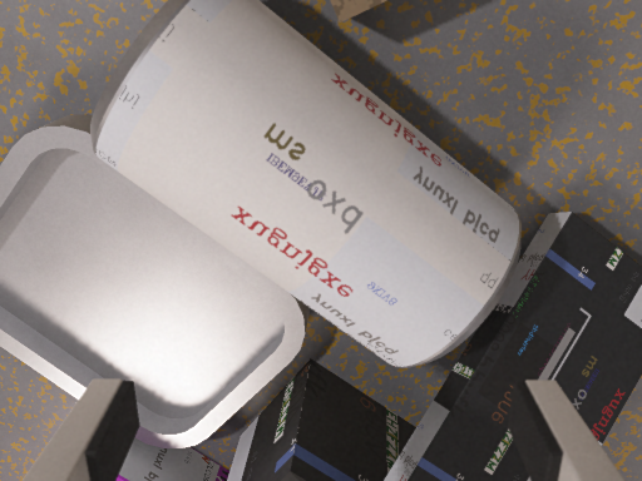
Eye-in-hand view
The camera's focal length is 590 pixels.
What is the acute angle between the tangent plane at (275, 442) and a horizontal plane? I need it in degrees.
90

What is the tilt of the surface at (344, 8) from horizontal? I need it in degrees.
0

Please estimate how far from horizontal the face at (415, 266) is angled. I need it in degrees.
15

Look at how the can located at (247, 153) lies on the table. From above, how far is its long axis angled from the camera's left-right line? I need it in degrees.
38

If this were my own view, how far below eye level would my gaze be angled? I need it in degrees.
65

